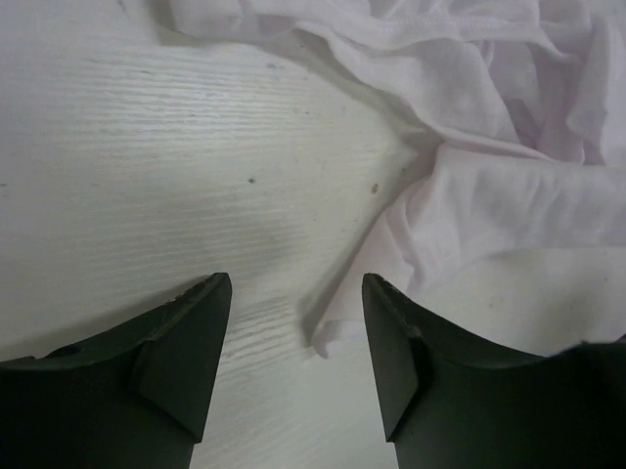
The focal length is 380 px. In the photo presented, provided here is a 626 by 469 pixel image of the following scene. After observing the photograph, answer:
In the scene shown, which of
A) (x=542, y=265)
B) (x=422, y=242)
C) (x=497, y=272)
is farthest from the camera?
(x=542, y=265)

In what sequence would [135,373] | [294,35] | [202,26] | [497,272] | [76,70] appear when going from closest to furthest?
1. [135,373]
2. [76,70]
3. [202,26]
4. [294,35]
5. [497,272]

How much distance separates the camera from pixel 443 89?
0.210m

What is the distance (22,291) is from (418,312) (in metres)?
0.118

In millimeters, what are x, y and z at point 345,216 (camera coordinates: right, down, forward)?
(20, -12, 188)

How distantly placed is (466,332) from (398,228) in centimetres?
11.1

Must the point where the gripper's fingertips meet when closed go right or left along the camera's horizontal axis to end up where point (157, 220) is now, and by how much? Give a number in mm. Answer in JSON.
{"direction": "left", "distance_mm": 49}

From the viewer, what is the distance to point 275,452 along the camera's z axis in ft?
0.578

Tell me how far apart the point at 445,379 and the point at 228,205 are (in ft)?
0.367

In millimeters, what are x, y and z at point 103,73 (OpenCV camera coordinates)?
(-67, -55, 124)

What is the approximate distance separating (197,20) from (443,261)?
165mm

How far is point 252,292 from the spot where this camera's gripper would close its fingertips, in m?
0.023

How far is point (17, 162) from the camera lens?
0.113m

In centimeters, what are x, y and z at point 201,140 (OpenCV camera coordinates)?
(-3.9, -3.8, 14.4)

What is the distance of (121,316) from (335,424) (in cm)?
12.4

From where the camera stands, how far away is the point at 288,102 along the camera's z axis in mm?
164

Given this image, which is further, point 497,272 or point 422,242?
point 497,272

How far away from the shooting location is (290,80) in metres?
0.165

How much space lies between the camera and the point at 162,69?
5.30 inches

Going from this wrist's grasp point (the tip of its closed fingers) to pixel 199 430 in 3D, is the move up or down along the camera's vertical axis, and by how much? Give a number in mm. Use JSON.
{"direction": "down", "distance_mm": 40}

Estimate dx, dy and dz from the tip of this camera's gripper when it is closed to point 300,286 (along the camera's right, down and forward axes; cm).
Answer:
(0.2, 0.5, 2.7)

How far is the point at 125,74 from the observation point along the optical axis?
0.128 metres

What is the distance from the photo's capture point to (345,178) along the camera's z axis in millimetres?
186

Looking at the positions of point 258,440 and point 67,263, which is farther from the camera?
point 258,440

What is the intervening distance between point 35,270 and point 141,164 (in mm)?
47

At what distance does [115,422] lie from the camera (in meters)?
0.065

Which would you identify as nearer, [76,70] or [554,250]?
[76,70]
